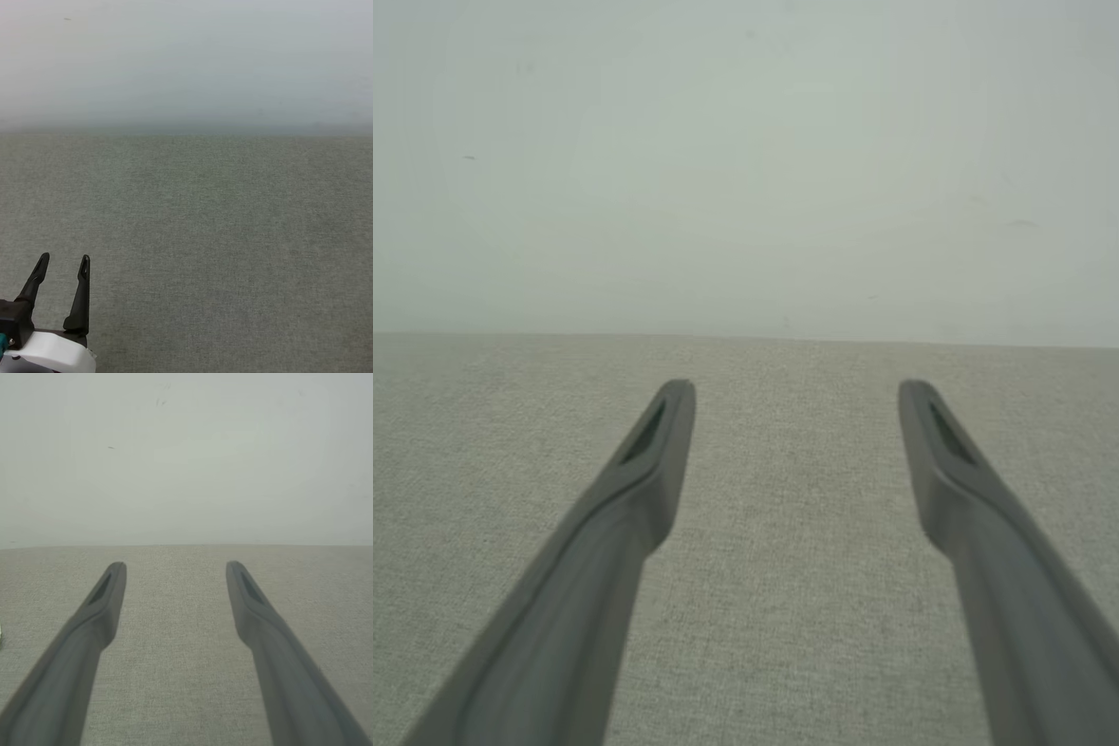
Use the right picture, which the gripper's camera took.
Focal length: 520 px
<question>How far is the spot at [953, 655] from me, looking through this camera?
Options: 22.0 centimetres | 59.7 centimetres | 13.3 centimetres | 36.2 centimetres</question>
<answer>22.0 centimetres</answer>
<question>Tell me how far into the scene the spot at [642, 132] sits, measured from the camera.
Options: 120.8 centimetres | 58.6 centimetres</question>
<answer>58.6 centimetres</answer>
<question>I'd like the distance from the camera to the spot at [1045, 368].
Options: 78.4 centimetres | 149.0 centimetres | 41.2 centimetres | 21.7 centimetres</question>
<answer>41.2 centimetres</answer>
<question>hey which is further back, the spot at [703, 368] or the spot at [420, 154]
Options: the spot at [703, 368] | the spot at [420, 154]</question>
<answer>the spot at [420, 154]</answer>
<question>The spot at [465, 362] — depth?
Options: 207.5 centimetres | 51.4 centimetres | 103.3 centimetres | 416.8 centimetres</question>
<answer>51.4 centimetres</answer>
